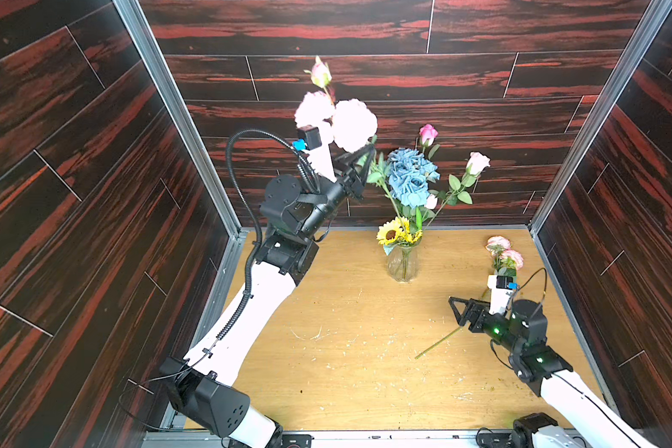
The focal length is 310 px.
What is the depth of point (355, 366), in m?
0.891
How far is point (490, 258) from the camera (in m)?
1.116
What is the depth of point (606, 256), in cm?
87.7
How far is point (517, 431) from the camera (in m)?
0.670
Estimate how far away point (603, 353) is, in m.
0.906
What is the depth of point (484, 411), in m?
0.813
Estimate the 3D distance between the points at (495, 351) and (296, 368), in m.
0.536
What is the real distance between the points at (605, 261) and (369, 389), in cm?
75.0
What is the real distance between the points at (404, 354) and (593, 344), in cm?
57.8
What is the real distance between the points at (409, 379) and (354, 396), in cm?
15.7
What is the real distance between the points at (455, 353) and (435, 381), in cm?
10.3
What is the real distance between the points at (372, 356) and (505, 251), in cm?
59.1
